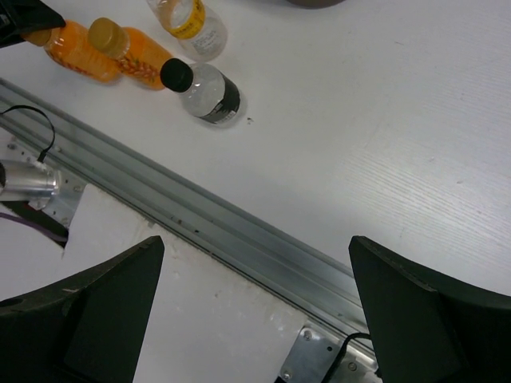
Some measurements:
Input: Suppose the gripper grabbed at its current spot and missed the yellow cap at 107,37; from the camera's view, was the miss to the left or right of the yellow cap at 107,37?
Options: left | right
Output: right
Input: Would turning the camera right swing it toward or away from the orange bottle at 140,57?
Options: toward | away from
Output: away from
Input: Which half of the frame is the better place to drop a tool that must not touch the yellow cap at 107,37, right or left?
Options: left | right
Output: right
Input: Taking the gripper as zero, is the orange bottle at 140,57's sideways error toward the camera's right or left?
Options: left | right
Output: left
